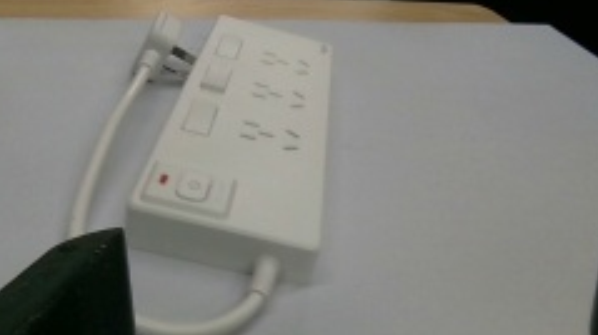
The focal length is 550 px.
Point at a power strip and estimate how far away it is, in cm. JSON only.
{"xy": [226, 201], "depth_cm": 24.3}
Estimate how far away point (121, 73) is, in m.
0.344
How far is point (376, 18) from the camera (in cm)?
58.4
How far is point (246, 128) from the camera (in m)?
0.291
